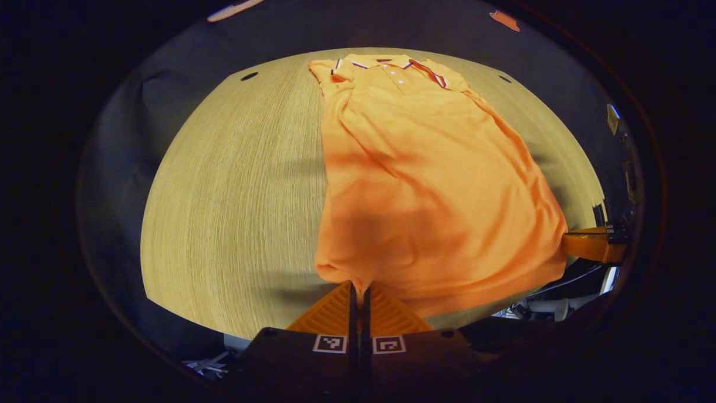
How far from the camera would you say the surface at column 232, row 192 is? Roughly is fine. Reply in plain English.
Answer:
The surface at column 232, row 192 is at a depth of 19 centimeters.
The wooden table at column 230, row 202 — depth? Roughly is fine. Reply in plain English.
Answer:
From the lens, the wooden table at column 230, row 202 is about 18 centimeters away.
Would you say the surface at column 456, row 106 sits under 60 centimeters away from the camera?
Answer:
yes
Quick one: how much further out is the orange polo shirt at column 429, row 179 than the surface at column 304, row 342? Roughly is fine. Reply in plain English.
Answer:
How much farther the orange polo shirt at column 429, row 179 is than the surface at column 304, row 342 from the camera: 11 centimeters.
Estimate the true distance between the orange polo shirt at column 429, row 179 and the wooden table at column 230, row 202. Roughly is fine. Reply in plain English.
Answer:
The wooden table at column 230, row 202 lies at a distance from the orange polo shirt at column 429, row 179 of about 22 centimeters.
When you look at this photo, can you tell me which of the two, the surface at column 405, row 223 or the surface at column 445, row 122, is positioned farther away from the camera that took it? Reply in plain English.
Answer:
Between the surface at column 405, row 223 and the surface at column 445, row 122, the one lying at greater depth is the surface at column 445, row 122.
